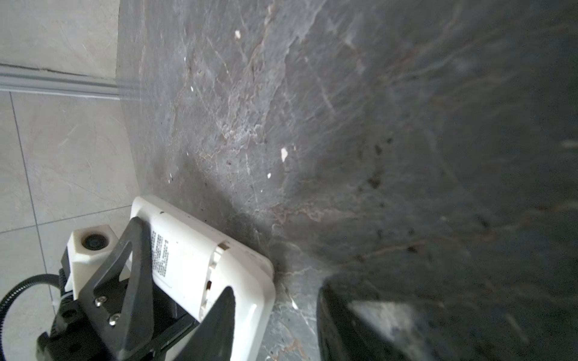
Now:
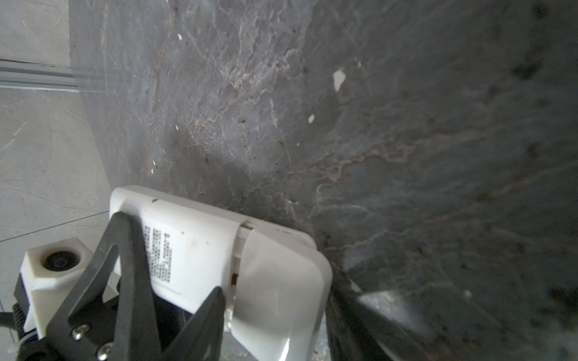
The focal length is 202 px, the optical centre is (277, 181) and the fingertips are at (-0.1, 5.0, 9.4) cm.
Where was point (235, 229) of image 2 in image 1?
[213, 247]
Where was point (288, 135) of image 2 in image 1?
[256, 182]
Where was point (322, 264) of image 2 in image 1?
[267, 286]
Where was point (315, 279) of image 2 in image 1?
[259, 295]
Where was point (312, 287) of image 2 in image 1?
[257, 300]
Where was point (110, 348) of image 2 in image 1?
[118, 317]
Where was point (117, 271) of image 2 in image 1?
[131, 260]
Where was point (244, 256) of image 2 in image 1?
[217, 269]
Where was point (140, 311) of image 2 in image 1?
[141, 295]
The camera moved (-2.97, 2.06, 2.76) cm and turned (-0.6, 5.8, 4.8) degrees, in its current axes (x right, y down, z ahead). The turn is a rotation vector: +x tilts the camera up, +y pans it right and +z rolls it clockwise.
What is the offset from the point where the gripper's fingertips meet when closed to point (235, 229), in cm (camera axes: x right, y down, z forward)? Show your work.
Same point in image 1: (213, 247)
Lens distortion: small
Without the rotation = (213, 247) rotated by (0.6, -5.8, -4.8) degrees = (196, 253)
Shift in x = 196 - 235 = -39 px
Pixels from centre = 196 - 277 = -81 px
Depth = (focal length · move right - pixels from centre · move ahead) / shift = (202 · (-2.97) - (-81) · 2.76) / (-39) = (-599.94 - (-223.56)) / (-39) = -376.38 / (-39) = 9.7 cm
Right of the camera = (x - centre x) · depth / focal length = (235 - 277) · 9.7 / 202 = -2.0 cm
Down from the camera = (y - centre y) · depth / focal length = (229 - 181) · 9.7 / 202 = 2.3 cm
From the fingertips = (right, down, depth) - fingertips = (-2.0, 2.3, 9.7) - (-0.1, 5.0, 9.4) = (-1.9, -2.7, 0.3) cm
Would the fingertips close on that exact spot? no
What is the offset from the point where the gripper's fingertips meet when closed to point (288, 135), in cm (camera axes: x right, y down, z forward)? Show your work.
Same point in image 1: (256, 182)
Lens distortion: small
Without the rotation = (256, 182) rotated by (0.6, -5.8, -4.8) degrees = (235, 183)
Shift in x = 235 - 288 = -53 px
Pixels from centre = 235 - 277 = -42 px
Depth = (focal length · move right - pixels from centre · move ahead) / shift = (202 · (-2.97) - (-42) · 2.76) / (-53) = (-599.94 - (-115.92)) / (-53) = -484.02 / (-53) = 9.1 cm
Right of the camera ≈ 0.5 cm
Down from the camera ≈ -1.9 cm
From the fingertips = (right, down, depth) - fingertips = (0.5, -1.9, 9.1) - (-0.1, 5.0, 9.4) = (0.6, -6.9, -0.3) cm
Would the fingertips close on that exact spot? no
